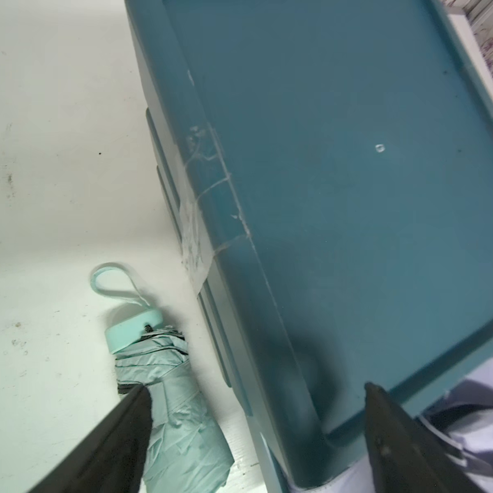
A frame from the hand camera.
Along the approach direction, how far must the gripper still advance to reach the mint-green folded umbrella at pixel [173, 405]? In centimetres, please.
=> The mint-green folded umbrella at pixel [173, 405]: 9.3 cm.
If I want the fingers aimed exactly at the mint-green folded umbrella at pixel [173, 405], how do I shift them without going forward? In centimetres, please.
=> Jog 7.8 cm to the left and 13.9 cm down.
